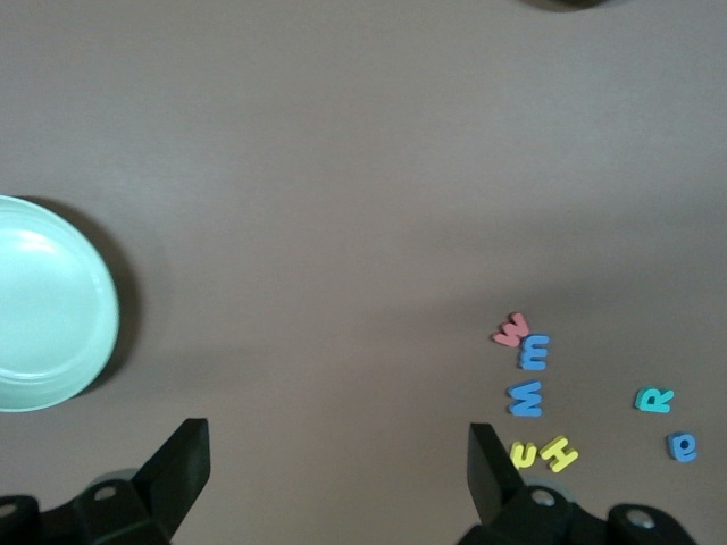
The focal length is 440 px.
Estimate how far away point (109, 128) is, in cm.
39.0
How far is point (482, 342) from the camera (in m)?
0.447
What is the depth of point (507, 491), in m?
0.113
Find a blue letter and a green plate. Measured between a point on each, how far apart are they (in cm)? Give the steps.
Blue letter: pixel (526, 403), depth ≈ 45.6 cm
Green plate: pixel (59, 303), depth ≈ 40.9 cm
Gap in the image plane ≈ 46.6 cm
Depth gap = 45.6 - 40.9 = 4.7 cm
Distance = √(gap in the image plane² + depth gap²) = √(46.6² + 4.7²) = 46.8 cm
